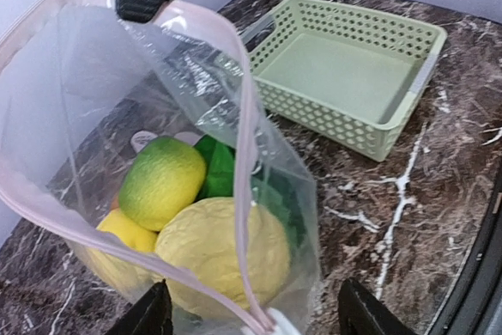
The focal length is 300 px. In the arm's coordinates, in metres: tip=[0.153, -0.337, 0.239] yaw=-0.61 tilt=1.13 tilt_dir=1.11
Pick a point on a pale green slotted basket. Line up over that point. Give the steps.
Pale green slotted basket: pixel (341, 69)
Where the gripper would land: (318, 323)
Error right in the picture ≈ 0.087 m
Error up in the picture ≈ 0.362 m
Picture right, in the arm's axes = (cos(yaw), sin(yaw)) = (cos(-0.61), sin(-0.61)) = (0.820, -0.573)
Picture up, in the arm's axes = (-sin(yaw), cos(yaw)) = (0.573, 0.820)
Move = error right × picture right + error up × picture up = 0.087 × (0.820, -0.573) + 0.362 × (0.573, 0.820) = (0.279, 0.247) m
New position = tip + move = (0.153, -0.337) + (0.279, 0.247) = (0.432, -0.090) m
Distance to move = √(0.279² + 0.247²) = 0.373 m
Already lined up (within 0.02 m)? 0.373 ≥ 0.02, so no
